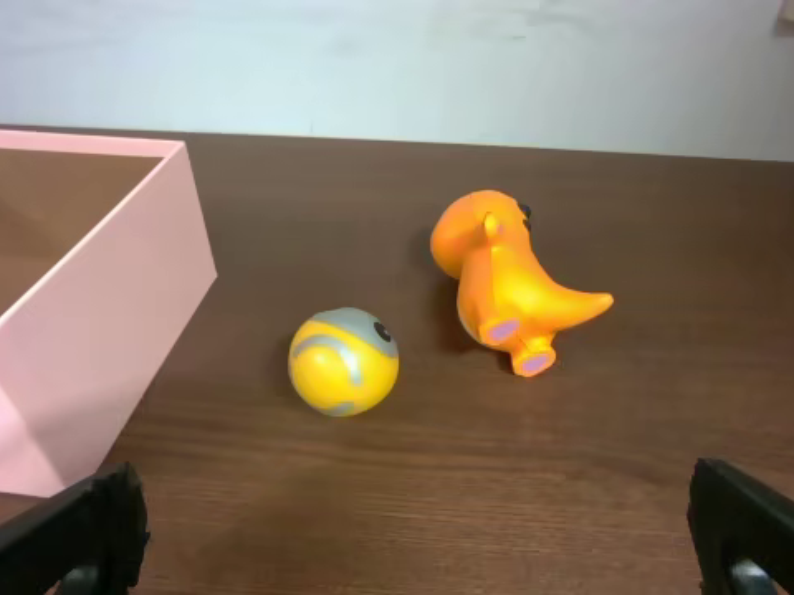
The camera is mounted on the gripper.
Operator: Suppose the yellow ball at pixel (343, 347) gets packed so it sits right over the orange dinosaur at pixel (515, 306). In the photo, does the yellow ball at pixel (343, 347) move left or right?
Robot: right
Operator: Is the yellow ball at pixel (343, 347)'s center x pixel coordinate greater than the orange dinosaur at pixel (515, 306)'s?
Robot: no
